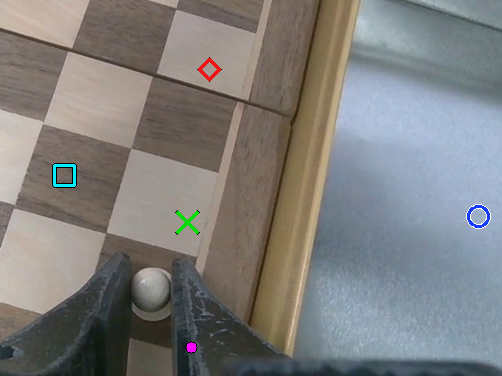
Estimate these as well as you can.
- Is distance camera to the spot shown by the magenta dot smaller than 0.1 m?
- yes
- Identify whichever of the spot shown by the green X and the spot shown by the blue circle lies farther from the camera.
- the spot shown by the blue circle
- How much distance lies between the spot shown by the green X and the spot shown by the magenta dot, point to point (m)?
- ~0.083 m
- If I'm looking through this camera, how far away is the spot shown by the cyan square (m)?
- ~0.154 m
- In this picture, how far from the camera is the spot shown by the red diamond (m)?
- ~0.178 m
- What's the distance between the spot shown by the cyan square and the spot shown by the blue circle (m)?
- ~0.165 m
